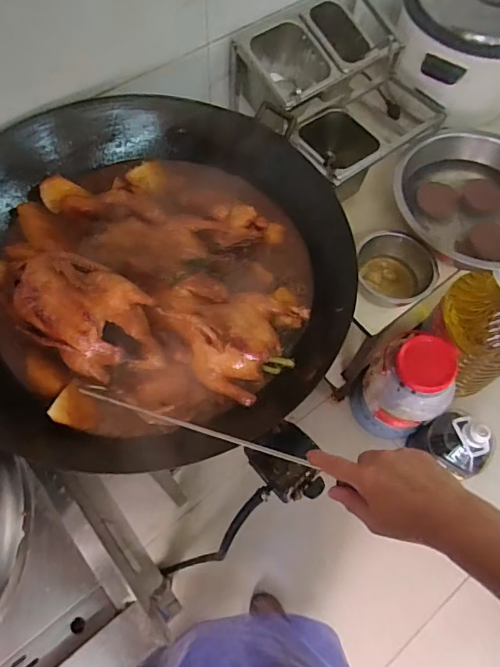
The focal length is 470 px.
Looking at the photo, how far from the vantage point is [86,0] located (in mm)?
820

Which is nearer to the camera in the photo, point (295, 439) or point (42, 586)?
point (42, 586)

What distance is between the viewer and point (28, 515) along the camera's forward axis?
705 millimetres

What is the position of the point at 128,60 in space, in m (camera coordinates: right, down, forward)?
(-0.237, -0.533, 0.922)

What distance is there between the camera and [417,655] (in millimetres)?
1219

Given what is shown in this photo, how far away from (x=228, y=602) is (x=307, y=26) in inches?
56.14

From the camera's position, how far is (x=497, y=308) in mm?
1281

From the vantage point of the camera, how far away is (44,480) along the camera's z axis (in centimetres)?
70.3

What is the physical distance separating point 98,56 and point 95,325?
1.840ft

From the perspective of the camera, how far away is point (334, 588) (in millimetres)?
1318

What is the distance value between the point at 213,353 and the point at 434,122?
841mm

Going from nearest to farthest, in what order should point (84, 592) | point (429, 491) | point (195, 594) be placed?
point (429, 491)
point (84, 592)
point (195, 594)

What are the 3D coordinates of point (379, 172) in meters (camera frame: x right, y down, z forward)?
(0.320, -0.400, 1.171)

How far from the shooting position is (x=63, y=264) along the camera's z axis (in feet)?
2.19

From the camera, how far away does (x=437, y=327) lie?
1.35 metres

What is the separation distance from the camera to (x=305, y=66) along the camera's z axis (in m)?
1.09

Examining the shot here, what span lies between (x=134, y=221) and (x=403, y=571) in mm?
1103

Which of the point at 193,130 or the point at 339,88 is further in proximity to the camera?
the point at 339,88

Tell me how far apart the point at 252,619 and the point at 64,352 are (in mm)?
737

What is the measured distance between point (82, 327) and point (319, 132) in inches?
29.76

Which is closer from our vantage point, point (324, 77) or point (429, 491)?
point (429, 491)

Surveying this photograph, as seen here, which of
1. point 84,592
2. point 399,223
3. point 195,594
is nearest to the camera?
point 84,592

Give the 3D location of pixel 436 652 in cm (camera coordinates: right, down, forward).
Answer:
(47.4, 81.0, 119.9)
